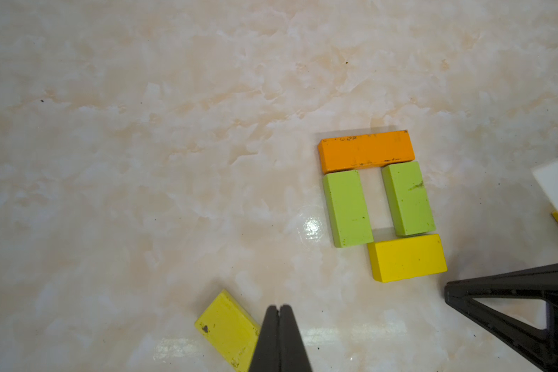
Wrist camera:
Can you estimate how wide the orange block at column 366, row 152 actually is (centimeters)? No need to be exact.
3 cm.
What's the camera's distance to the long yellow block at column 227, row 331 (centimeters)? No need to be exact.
17 cm.
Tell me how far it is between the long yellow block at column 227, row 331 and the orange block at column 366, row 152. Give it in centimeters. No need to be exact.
18 cm.
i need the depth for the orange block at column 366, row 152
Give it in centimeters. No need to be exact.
22 cm.
